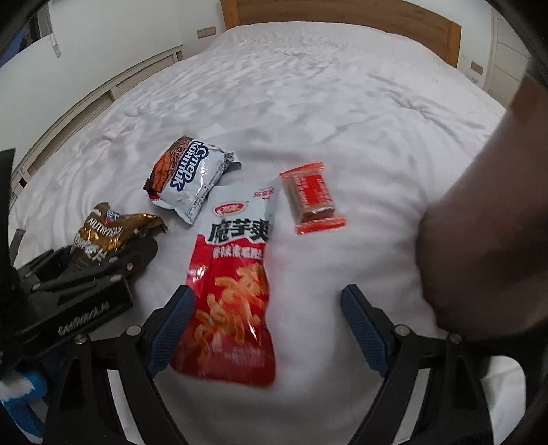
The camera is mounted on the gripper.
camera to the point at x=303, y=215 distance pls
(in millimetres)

140

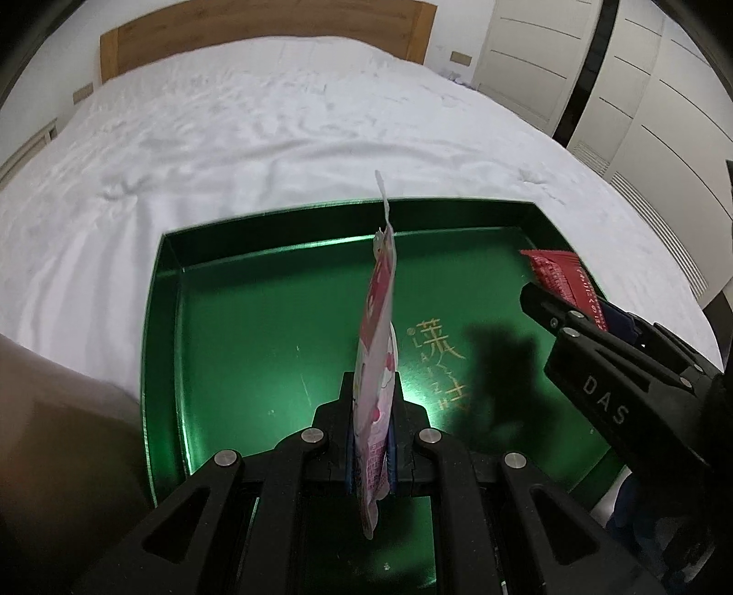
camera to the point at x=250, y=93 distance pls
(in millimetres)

400

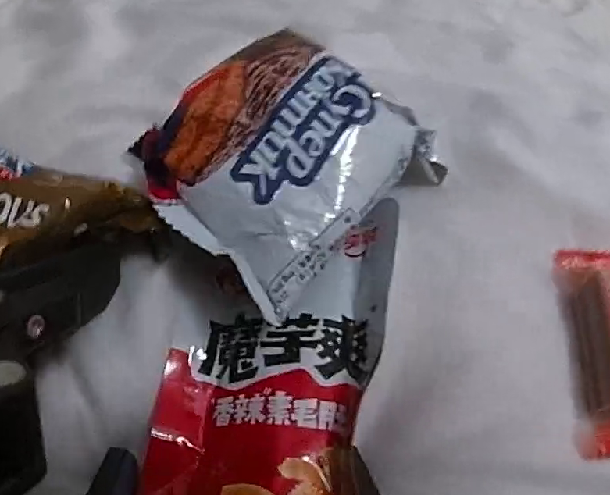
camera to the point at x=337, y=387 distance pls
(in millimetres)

95

